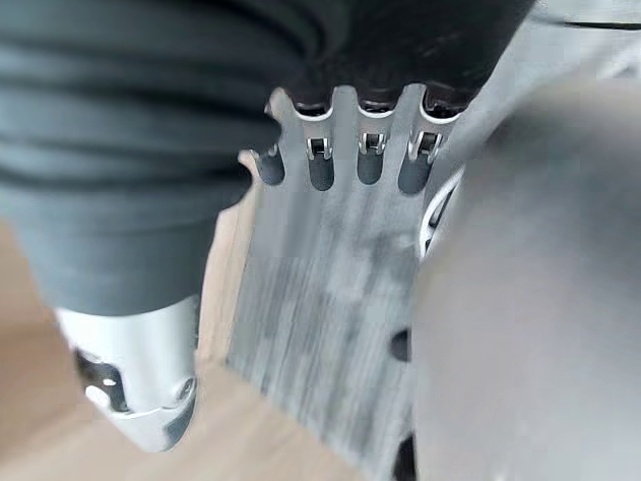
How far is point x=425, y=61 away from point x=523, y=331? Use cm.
about 7.0 centimeters
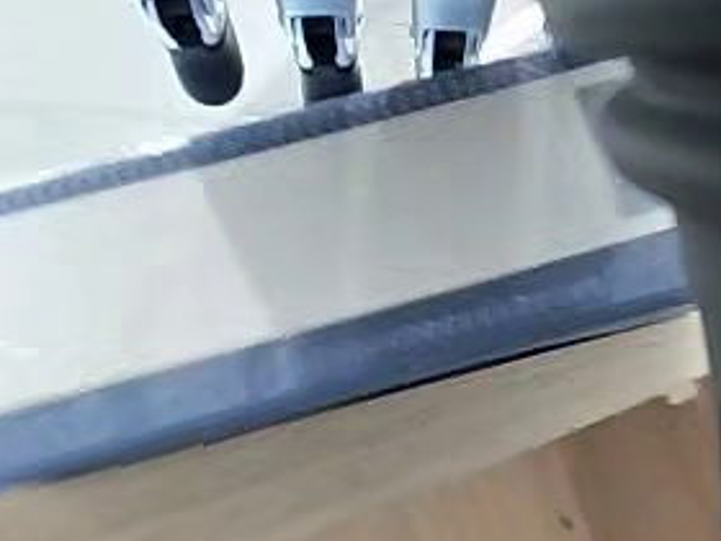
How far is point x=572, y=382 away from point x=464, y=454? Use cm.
about 3.0 centimeters
